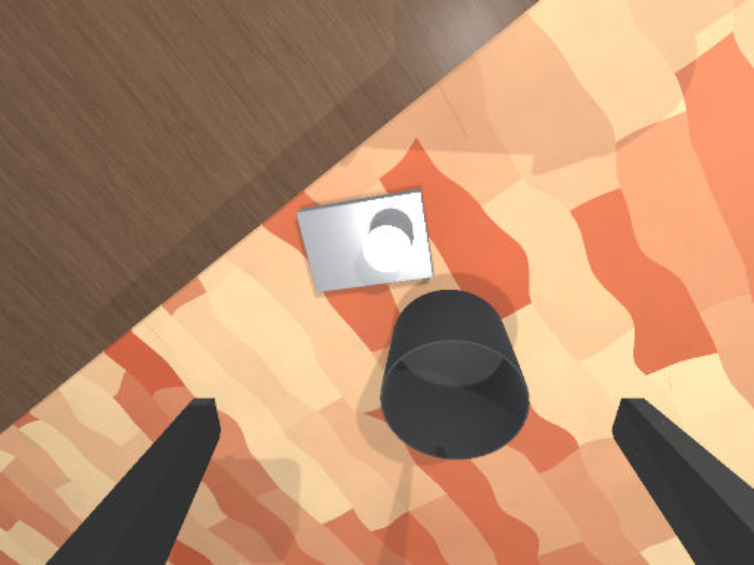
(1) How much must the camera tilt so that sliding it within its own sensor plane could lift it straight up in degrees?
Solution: 66
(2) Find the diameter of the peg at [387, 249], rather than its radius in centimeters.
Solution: 2.9
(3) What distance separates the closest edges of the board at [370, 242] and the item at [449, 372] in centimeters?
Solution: 1.5
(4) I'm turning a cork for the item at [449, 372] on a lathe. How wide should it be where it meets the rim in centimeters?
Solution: 8.4
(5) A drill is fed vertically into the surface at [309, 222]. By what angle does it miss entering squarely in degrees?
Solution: 0
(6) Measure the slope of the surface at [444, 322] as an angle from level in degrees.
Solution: 89
